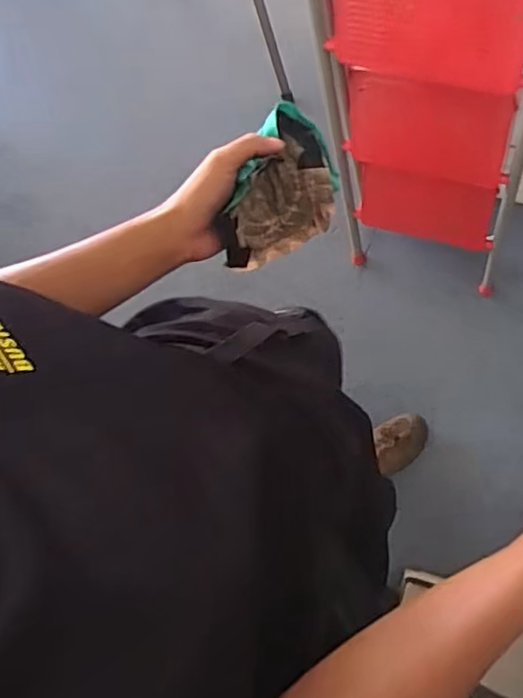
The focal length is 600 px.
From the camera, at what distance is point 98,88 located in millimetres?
2020

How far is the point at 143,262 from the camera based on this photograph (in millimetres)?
556

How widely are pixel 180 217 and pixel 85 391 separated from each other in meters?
0.242

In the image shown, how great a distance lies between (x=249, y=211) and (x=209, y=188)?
6.5 centimetres

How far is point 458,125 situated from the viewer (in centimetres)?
96.8

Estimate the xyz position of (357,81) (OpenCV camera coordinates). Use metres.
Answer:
(0.174, -0.481, 0.987)

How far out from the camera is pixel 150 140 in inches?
78.68

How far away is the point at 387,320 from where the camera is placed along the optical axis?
1.533 metres

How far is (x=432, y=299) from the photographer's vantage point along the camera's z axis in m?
1.485

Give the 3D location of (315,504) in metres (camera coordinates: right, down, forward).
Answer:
(0.055, 0.123, 0.535)

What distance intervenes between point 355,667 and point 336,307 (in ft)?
3.974

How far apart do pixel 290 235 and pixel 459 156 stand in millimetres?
563

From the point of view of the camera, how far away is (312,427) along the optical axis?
581mm

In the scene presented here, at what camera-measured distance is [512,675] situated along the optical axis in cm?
100.4

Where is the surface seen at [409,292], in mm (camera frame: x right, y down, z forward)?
(400, -161, 1512)

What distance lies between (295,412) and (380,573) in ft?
0.613

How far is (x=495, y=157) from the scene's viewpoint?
0.974m

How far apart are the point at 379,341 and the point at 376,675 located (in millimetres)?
1168

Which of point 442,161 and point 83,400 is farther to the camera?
point 442,161
